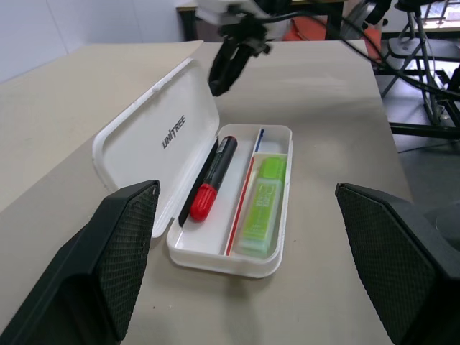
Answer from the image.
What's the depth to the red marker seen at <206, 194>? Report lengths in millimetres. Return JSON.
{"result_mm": 259}
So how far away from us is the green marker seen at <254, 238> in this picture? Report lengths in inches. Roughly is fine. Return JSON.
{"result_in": 9}
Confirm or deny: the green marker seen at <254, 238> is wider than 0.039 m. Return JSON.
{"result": false}
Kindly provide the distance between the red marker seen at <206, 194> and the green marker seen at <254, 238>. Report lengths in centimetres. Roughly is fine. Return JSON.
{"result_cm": 6}
